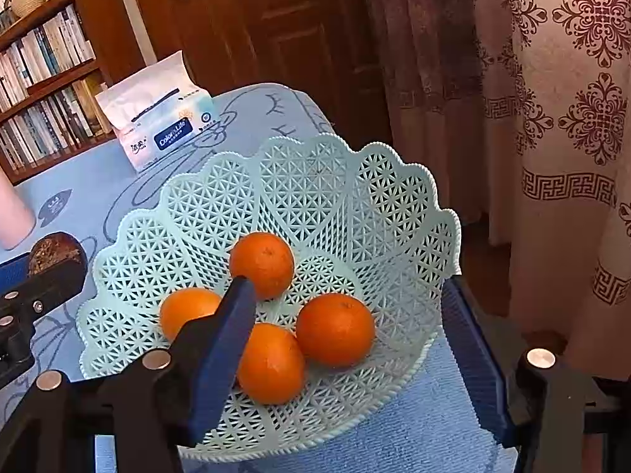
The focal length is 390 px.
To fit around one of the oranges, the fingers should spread 39 mm.
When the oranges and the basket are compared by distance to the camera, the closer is the oranges.
